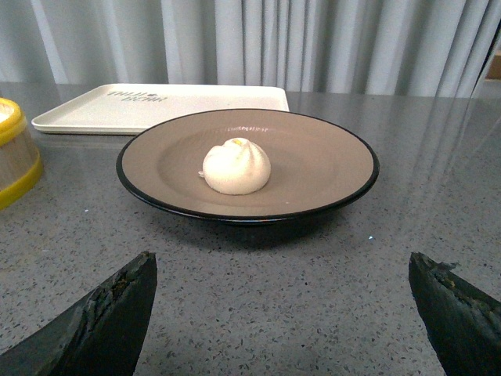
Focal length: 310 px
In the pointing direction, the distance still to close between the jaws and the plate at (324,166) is 19.5 centimetres.
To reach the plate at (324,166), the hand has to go right.
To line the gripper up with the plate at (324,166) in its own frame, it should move 6.2 centimetres to the right and 5.9 centimetres down.
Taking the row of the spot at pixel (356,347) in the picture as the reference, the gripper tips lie above it.
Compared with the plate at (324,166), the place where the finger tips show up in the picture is lower.
